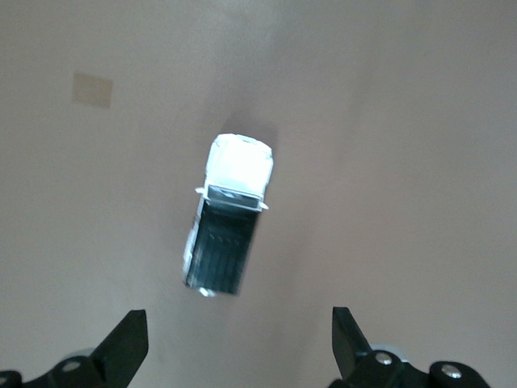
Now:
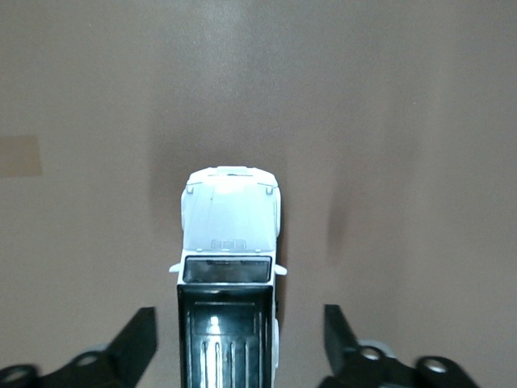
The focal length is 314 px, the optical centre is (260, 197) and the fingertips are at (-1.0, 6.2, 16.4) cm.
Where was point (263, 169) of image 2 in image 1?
[265, 143]
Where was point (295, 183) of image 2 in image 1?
[280, 158]
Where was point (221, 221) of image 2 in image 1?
[234, 168]
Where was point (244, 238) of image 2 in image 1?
[246, 182]
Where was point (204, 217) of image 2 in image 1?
[225, 163]
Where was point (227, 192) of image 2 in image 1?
[241, 151]
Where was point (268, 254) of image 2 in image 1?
[259, 195]
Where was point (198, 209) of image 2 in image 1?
[222, 157]
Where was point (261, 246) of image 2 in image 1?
[255, 189]
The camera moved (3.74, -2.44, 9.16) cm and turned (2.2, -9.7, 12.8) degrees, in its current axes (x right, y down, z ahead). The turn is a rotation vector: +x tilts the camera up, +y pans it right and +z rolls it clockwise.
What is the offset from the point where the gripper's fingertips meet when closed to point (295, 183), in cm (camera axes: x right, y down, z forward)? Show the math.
Same point in image 1: (280, 158)
Lens distortion: small
Without the rotation = (280, 158) rotated by (-2.2, 9.7, -12.8) degrees = (326, 160)
Disparity in x = 326 - 295 = 31 px
Pixels from centre = 326 - 260 = 66 px
Depth = (focal length · move right - pixels from centre · move ahead) / disparity = (314 · 3.74 - 66 · 9.16) / 31 = (1174.36 - 604.56) / 31 = 569.8 / 31 = 18.4 cm
Right of the camera = (x - centre x) · depth / focal length = (295 - 260) · 18.4 / 314 = 2.1 cm
Down from the camera = (y - centre y) · depth / focal length = (183 - 197) · 18.4 / 314 = -0.8 cm
From the fingertips = (right, down, depth) - fingertips = (2.1, -0.8, 18.4) - (-1.0, 6.2, 16.4) = (3.1, -7.0, 2.0) cm
Between the fingers? no
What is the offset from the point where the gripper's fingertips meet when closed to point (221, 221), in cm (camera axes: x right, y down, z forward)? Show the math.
Same point in image 1: (234, 168)
Lens distortion: small
Without the rotation = (234, 168) rotated by (-2.2, 9.7, -12.8) degrees = (282, 181)
Disparity in x = 282 - 221 = 61 px
Pixels from centre = 282 - 260 = 22 px
Depth = (focal length · move right - pixels from centre · move ahead) / disparity = (314 · 3.74 - 22 · 9.16) / 61 = (1174.36 - 201.52) / 61 = 972.84 / 61 = 15.9 cm
Right of the camera = (x - centre x) · depth / focal length = (221 - 260) · 15.9 / 314 = -2.0 cm
Down from the camera = (y - centre y) · depth / focal length = (221 - 197) · 15.9 / 314 = 1.2 cm
From the fingertips = (right, down, depth) - fingertips = (-2.0, 1.2, 15.9) - (-1.0, 6.2, 16.4) = (-1.0, -5.0, -0.5) cm
Between the fingers? no
